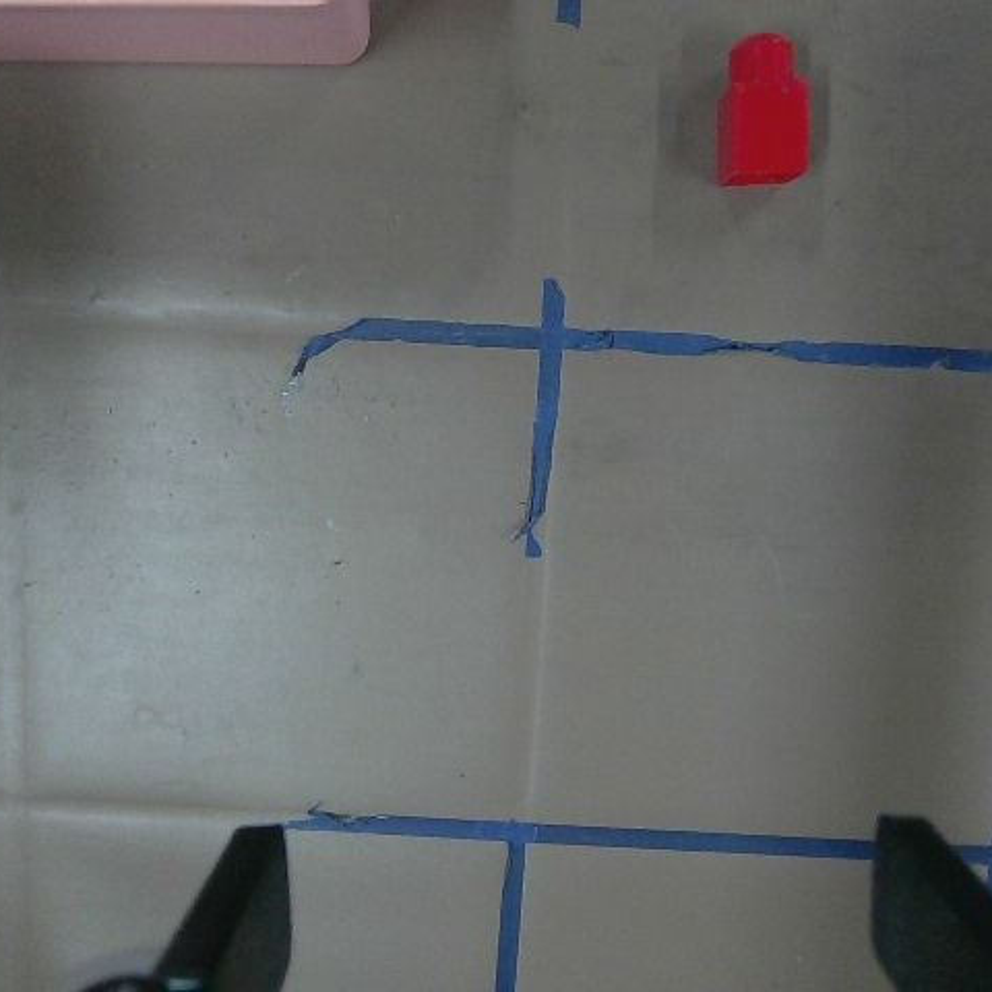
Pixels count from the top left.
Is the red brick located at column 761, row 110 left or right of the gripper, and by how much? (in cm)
Best guess: 9.3 centimetres right.
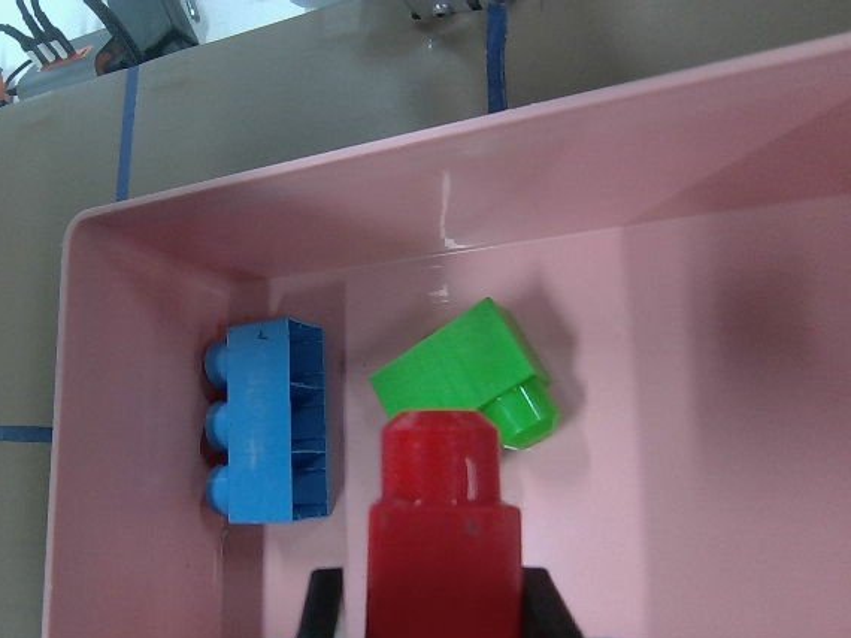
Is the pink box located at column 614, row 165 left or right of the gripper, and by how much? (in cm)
Best guess: 7.1 centimetres right.
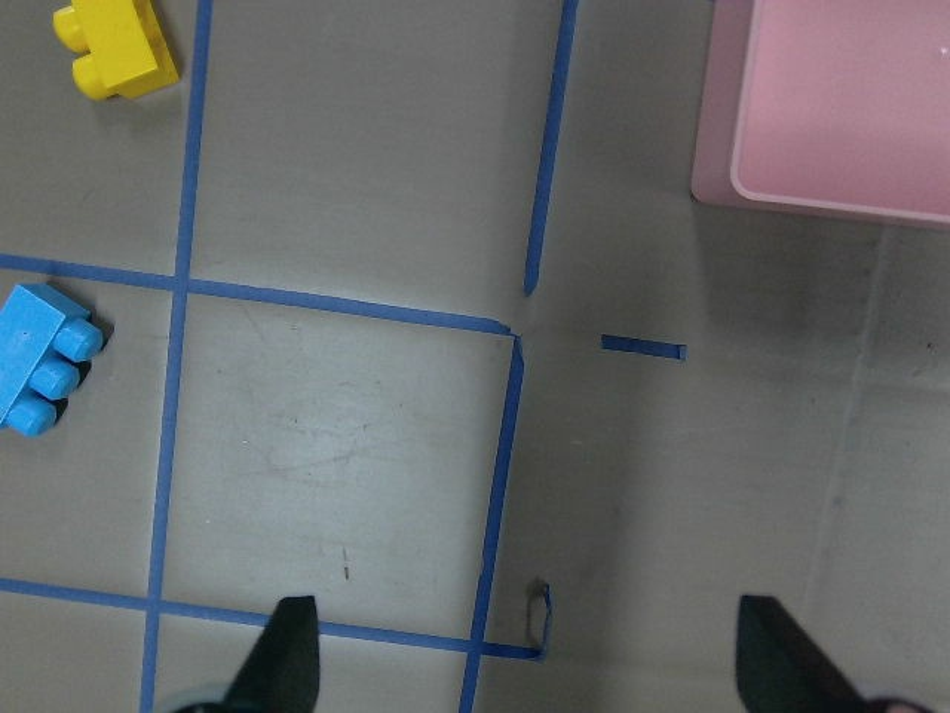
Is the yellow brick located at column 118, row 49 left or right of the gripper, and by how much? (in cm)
Best guess: 24.2 centimetres left.
